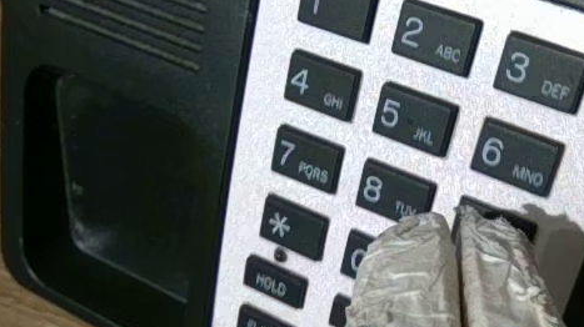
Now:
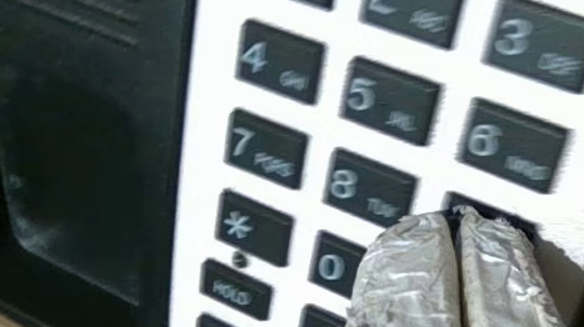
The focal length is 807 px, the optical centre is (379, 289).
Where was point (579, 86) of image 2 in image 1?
[574, 108]
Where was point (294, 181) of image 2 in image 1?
[331, 186]
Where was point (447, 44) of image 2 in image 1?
[464, 72]
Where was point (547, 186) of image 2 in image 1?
[546, 191]
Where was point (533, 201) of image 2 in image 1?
[534, 204]
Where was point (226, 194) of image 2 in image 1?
[271, 197]
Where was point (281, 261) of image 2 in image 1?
[317, 256]
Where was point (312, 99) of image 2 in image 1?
[348, 116]
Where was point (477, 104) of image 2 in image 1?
[488, 122]
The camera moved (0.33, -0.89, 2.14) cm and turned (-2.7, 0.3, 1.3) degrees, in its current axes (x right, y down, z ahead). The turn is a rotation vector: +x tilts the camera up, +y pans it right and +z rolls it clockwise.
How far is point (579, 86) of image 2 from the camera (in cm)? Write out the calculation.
In image 1: (574, 108)
Lens distortion: small
With the camera's turn undone = (574, 108) rotated by (2.7, -0.3, -1.3) degrees = (567, 63)
Disparity in y = 63 - 86 = -23 px
Pixels from centre = 63 - 289 = -226 px
Depth = (focal length * move down - pixels from centre * move ahead) / disparity = (807 * (-0.89) - (-226) * 2.14) / (-23) = (-718.23 - (-483.64)) / (-23) = -234.59 / (-23) = 10.2 cm
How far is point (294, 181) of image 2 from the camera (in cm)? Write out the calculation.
In image 1: (331, 186)
Lens distortion: small
With the camera's turn undone = (331, 186) rotated by (2.7, -0.3, -1.3) degrees = (324, 148)
Disparity in y = 148 - 181 = -33 px
Pixels from centre = 148 - 289 = -141 px
Depth = (focal length * move down - pixels from centre * move ahead) / disparity = (807 * (-0.89) - (-141) * 2.14) / (-33) = (-718.23 - (-301.74)) / (-33) = -416.49 / (-33) = 12.6 cm
